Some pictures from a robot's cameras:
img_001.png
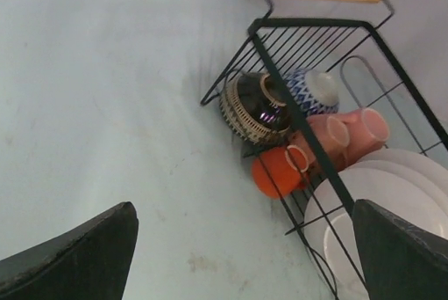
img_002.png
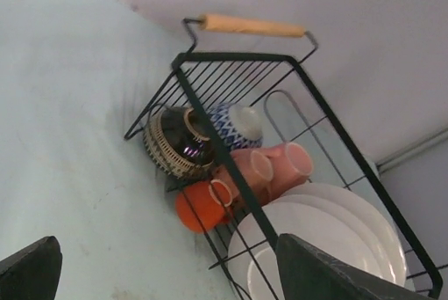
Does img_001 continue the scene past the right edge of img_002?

No

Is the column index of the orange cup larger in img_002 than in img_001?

No

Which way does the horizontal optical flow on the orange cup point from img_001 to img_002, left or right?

Left

